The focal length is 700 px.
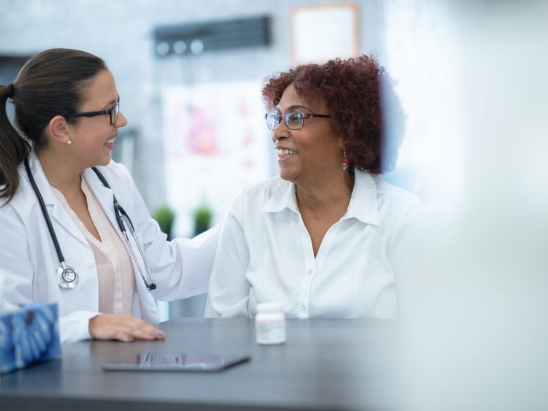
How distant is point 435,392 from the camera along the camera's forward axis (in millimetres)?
1033

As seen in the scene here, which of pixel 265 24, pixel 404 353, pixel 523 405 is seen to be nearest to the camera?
pixel 523 405

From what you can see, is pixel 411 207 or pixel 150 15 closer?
pixel 411 207

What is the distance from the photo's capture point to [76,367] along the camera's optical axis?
4.46 ft

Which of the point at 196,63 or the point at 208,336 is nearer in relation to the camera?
the point at 208,336

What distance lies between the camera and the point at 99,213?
2.19 meters

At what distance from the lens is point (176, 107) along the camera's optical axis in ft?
18.0

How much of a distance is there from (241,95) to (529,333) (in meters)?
4.40

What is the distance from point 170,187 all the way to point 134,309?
11.0 feet

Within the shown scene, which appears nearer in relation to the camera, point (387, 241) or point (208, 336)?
point (208, 336)

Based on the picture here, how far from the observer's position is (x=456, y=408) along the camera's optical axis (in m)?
1.02

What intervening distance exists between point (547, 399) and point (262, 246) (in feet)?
4.14

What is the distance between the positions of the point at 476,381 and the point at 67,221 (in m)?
1.33

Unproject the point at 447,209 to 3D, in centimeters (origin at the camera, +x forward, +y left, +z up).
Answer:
(83, -21, 0)

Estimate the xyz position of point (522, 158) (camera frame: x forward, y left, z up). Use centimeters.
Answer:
(76, -27, 5)

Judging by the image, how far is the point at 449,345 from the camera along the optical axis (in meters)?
1.11

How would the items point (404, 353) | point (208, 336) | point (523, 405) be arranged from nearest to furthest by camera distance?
point (523, 405) < point (404, 353) < point (208, 336)

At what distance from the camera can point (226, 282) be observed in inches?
84.1

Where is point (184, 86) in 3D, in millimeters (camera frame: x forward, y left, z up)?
(5428, 692, 925)

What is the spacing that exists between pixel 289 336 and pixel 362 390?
0.49 m

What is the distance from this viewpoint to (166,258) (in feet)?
7.78

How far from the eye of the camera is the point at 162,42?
544 centimetres

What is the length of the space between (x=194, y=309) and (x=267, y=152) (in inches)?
59.6
